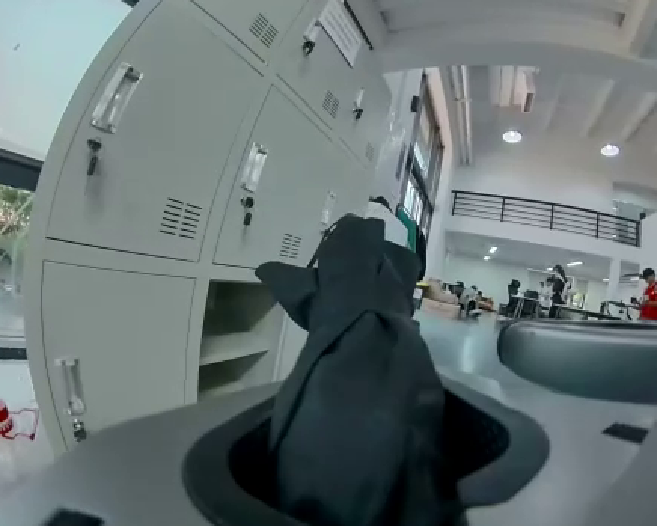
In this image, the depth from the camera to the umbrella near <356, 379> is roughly 7.5 centimeters.
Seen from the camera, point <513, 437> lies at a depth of 4.3 centimeters.
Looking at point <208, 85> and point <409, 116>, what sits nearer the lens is point <208, 85>.
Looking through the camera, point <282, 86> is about 45.9 centimeters away.
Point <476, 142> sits 491.3 centimeters from the camera.
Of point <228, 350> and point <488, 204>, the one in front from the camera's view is point <228, 350>.
